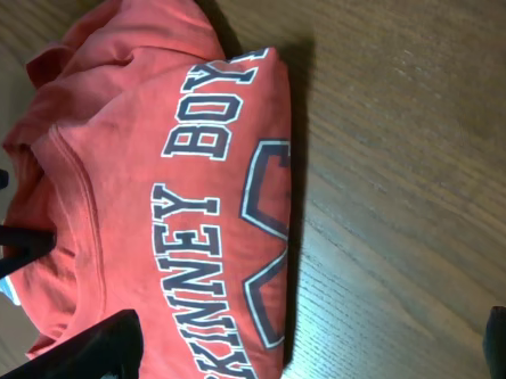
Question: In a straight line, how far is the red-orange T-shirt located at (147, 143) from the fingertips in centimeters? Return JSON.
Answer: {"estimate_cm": 18.6}

